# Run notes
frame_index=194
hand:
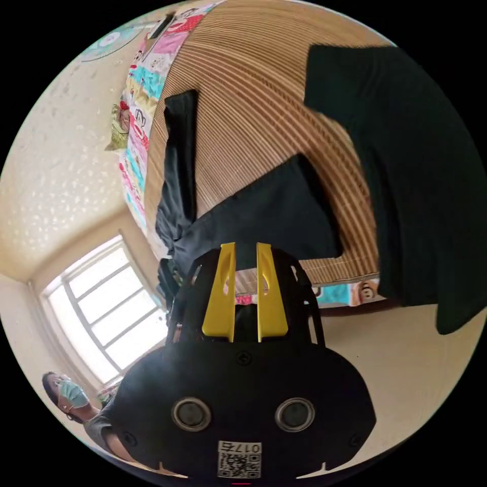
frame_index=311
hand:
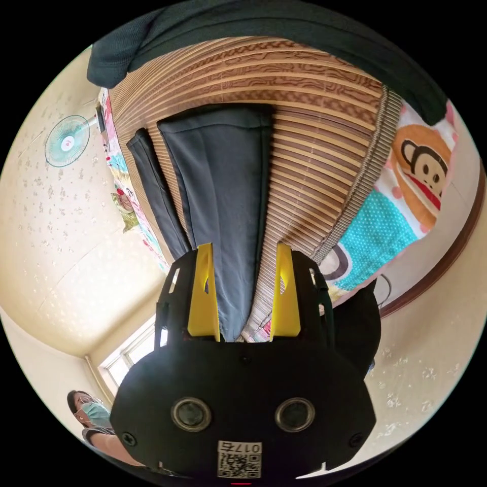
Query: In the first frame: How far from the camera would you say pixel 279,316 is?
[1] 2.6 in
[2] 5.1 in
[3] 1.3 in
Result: 1
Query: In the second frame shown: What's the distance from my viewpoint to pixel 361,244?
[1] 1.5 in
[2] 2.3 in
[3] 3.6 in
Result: 3
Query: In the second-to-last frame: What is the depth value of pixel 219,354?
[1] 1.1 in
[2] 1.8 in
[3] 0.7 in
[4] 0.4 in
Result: 2
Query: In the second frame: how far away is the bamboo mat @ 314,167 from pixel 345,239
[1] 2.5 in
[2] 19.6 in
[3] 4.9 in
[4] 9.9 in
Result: 1
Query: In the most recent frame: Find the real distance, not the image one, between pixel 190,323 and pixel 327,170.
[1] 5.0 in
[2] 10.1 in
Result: 1
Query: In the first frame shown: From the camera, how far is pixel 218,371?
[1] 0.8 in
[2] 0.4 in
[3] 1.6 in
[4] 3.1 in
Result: 3
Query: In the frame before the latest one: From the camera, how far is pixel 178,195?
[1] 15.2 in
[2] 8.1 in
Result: 1
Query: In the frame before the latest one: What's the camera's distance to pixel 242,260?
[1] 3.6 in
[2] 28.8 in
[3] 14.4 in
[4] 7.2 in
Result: 3
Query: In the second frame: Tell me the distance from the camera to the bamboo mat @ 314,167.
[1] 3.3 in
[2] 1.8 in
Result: 1
